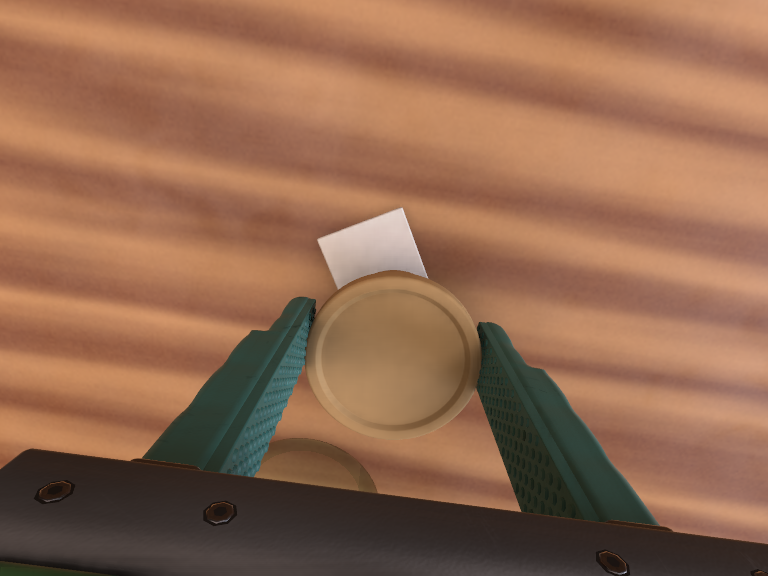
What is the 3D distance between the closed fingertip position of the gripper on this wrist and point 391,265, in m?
0.055

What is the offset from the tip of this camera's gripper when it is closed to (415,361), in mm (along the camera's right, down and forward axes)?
(9, 10, -18)

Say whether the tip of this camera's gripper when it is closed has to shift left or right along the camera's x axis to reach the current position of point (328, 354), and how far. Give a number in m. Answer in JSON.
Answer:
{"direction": "left", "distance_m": 0.028}

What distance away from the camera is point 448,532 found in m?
0.069

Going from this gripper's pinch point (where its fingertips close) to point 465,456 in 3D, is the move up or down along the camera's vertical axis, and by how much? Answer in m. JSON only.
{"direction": "down", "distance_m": 0.085}

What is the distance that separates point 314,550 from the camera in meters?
0.062

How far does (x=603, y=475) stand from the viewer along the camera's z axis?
0.345ft

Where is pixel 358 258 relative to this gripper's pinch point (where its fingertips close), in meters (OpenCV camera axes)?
(-0.019, -0.038, 0.042)

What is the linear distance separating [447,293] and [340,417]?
0.071 m

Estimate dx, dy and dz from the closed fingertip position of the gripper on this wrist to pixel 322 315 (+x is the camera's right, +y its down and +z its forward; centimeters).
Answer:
(-3.0, -1.0, -2.4)

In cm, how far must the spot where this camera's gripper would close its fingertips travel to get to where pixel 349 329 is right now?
2.9

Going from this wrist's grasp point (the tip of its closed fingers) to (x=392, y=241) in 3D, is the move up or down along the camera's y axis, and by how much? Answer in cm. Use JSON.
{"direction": "up", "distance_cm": 4.7}

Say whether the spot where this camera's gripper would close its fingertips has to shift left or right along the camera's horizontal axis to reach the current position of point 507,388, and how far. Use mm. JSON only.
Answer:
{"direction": "right", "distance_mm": 36}

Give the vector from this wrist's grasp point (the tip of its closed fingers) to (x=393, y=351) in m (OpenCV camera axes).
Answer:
(-0.001, 0.005, -0.019)

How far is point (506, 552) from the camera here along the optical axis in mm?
66

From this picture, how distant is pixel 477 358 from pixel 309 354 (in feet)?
0.228

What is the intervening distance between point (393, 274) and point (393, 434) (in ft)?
0.233

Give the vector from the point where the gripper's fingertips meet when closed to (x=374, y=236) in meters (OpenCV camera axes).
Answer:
(-0.010, -0.049, 0.039)

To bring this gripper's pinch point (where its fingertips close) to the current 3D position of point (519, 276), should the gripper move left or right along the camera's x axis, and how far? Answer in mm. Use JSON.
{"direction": "right", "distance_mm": 71}

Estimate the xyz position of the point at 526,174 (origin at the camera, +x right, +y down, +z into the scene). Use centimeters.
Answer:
(7.5, -6.0, 23.8)
